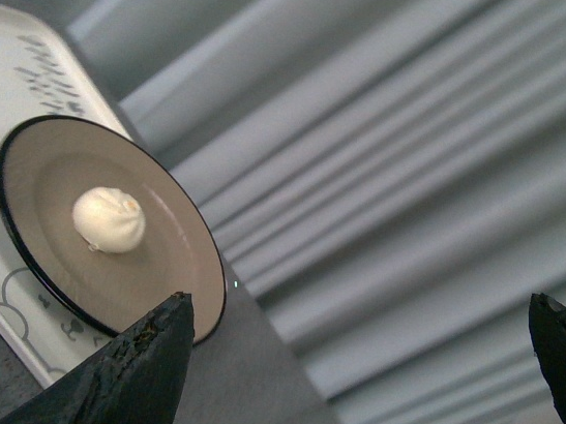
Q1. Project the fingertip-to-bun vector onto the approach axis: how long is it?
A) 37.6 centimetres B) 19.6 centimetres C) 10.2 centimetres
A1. B)

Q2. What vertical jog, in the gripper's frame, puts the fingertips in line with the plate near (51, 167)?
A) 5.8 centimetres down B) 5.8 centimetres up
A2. A)

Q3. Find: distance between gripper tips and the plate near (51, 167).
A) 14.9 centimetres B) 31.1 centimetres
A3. B)

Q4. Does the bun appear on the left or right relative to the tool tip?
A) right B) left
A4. B)

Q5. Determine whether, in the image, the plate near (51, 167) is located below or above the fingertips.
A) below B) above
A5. B)

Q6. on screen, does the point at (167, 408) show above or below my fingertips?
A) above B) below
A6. B)

